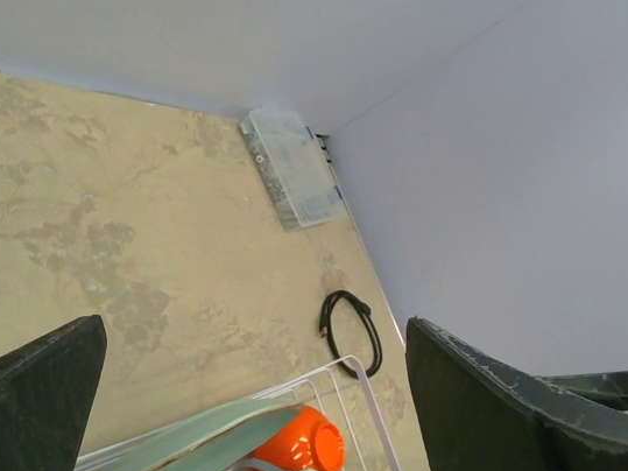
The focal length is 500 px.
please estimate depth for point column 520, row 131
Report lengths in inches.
34 inches.

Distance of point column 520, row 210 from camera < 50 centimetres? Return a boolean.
False

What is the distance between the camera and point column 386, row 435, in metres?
0.76 metres.

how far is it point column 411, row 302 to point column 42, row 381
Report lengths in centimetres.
92 centimetres.

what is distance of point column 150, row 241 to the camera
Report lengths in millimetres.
565 millimetres.

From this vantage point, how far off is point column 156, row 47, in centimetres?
58 centimetres.

